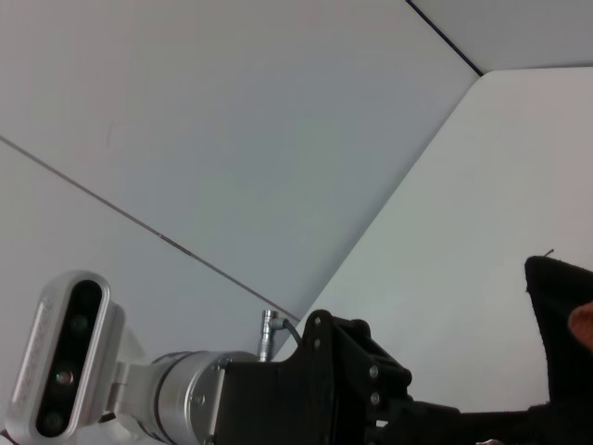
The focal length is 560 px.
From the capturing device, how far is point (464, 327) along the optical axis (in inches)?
19.83

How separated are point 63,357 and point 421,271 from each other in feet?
1.330

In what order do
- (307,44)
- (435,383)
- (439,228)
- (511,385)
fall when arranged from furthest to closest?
(307,44)
(439,228)
(435,383)
(511,385)

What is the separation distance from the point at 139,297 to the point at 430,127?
453mm

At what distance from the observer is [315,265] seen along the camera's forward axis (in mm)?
780

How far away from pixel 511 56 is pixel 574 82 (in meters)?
0.126

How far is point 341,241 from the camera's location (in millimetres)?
784

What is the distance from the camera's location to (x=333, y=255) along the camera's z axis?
78.5 centimetres

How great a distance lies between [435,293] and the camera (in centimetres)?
56.2

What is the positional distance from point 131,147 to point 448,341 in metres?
0.418

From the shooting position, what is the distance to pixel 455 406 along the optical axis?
1.535 feet

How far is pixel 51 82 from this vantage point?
62.2cm

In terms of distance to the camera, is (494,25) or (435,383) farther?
(494,25)

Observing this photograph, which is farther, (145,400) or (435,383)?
(435,383)

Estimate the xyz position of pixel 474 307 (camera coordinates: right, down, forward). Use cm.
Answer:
(15.5, 7.5, 50.9)

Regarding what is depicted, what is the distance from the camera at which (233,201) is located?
72.2 centimetres

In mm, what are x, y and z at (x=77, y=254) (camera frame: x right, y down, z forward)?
(-268, 36, 672)

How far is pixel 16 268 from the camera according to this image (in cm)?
65.5

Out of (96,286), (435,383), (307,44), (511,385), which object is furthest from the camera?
(307,44)

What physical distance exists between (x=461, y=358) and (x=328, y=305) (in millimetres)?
246

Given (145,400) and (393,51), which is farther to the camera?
(393,51)

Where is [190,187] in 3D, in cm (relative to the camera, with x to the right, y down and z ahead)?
(-14.0, -4.5, 69.9)

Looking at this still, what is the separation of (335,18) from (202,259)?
35.3 cm
